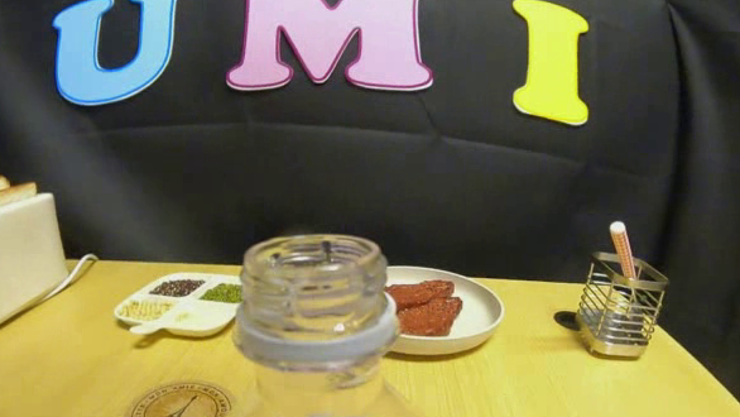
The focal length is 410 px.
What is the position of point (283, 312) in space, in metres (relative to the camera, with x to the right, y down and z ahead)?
(-0.017, 0.023, 0.076)

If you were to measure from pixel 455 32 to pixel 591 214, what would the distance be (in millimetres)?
475

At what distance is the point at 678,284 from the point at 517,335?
635mm

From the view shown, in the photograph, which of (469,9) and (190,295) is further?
(469,9)

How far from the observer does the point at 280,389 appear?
7.8 cm

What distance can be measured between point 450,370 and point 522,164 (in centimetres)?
51.6

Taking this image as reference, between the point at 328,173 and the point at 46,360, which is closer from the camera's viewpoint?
the point at 46,360

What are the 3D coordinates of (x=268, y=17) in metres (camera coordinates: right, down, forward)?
(-0.170, -0.418, 0.675)

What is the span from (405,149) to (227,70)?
1.172 ft

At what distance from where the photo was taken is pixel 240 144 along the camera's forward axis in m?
0.704

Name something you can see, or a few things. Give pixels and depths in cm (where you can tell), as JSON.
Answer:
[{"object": "white divided tray", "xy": [182, 303], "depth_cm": 44.2}, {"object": "wire holder", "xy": [620, 305]}]

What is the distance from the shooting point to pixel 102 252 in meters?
0.709

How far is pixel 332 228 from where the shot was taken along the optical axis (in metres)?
0.731

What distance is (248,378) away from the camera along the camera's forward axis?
1.023 feet

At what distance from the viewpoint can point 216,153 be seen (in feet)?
2.310

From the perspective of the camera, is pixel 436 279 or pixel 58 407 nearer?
pixel 58 407

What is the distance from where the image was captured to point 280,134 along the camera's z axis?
706 mm

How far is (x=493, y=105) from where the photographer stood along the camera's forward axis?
0.720 metres
